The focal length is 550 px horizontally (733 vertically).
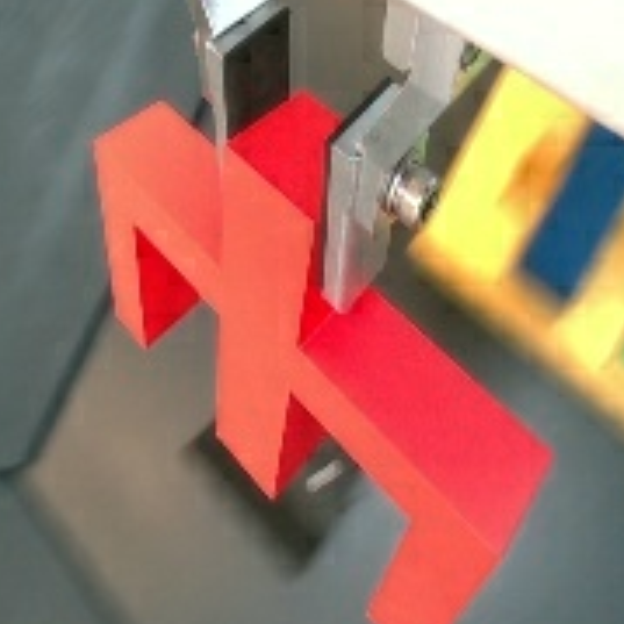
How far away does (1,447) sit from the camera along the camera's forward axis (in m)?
0.49

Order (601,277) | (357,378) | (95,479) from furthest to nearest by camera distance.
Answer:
(95,479), (601,277), (357,378)

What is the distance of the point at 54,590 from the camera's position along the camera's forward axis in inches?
18.28

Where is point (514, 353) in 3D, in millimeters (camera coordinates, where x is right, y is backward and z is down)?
(147, -408, 23)

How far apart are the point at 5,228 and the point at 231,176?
407mm

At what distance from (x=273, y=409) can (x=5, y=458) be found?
44.6 cm

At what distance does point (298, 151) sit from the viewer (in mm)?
137

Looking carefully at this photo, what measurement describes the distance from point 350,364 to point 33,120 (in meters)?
0.41

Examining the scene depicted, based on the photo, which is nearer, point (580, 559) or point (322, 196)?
point (322, 196)

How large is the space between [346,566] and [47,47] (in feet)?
1.32

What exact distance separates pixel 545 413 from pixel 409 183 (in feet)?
1.09

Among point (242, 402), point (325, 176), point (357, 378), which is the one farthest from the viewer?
point (242, 402)

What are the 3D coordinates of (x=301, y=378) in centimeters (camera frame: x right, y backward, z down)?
(-0.3, -15.0, 1.4)

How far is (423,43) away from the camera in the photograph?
0.340ft

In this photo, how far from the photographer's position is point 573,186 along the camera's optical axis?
33.3 centimetres

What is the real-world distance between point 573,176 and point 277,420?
0.819 ft

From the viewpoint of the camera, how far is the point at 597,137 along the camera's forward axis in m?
0.33

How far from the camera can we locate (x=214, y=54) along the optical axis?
5.04 inches

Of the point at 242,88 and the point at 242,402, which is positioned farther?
the point at 242,402

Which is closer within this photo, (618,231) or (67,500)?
(618,231)

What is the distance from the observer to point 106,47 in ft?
1.50

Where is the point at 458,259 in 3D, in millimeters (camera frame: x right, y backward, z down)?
(97, -373, -26)

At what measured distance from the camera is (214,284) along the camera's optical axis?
162mm
